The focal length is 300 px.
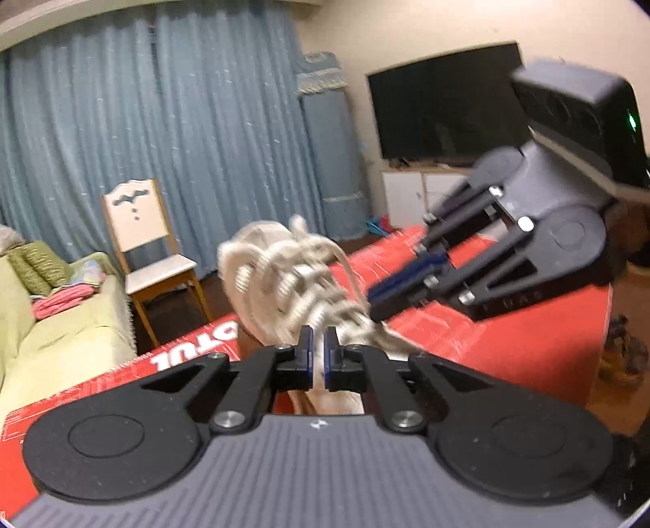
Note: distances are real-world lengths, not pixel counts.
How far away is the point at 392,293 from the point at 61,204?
2353mm

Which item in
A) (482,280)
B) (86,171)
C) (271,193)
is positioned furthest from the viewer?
(271,193)

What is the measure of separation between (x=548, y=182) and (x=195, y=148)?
243.3 cm

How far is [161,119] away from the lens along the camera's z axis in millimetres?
1919

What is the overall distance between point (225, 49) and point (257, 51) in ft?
1.011

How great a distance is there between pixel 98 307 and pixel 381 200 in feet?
7.545

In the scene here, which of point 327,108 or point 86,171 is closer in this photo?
point 86,171

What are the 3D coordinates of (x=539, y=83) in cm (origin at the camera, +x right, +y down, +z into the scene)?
(11.9, -9.5, 10.9)

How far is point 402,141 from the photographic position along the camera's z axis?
6.722ft

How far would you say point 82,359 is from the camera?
773mm

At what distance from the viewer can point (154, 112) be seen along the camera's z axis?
6.092 ft

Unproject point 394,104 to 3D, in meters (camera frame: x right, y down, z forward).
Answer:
(0.550, -1.129, 1.951)

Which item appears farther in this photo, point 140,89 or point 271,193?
point 271,193

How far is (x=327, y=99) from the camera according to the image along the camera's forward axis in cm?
228.5

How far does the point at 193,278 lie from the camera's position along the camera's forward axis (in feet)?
5.036

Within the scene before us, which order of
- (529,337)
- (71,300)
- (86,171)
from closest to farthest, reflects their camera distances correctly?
(529,337) < (71,300) < (86,171)

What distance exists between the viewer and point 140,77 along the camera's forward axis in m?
1.711

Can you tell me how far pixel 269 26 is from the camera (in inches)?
85.62

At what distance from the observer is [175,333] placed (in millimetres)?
1660

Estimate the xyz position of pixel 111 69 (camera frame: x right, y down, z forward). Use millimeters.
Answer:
(-1578, -1446, 1546)

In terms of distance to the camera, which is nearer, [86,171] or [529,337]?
[529,337]

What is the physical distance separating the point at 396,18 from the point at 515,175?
95.12 inches

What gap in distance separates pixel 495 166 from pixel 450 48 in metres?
2.077
